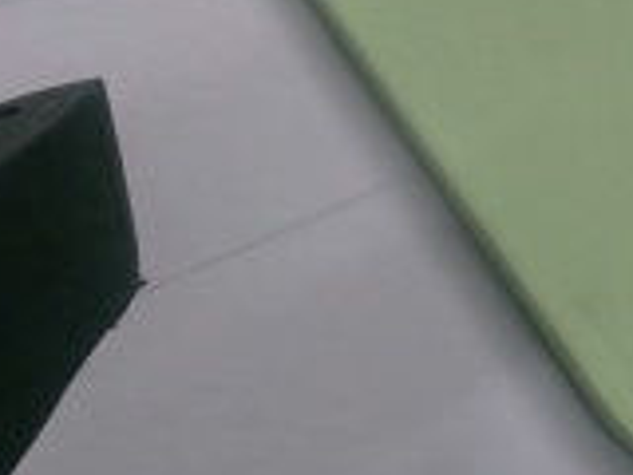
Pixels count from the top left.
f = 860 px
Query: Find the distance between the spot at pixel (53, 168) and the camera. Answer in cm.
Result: 8.4 centimeters
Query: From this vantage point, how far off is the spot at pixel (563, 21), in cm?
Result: 24.7 centimeters
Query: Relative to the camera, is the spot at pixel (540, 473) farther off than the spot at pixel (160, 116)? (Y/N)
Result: N
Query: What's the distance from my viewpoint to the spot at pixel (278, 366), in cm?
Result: 19.9 centimeters
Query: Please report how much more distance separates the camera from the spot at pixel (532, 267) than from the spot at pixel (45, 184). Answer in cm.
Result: 12.8 centimeters
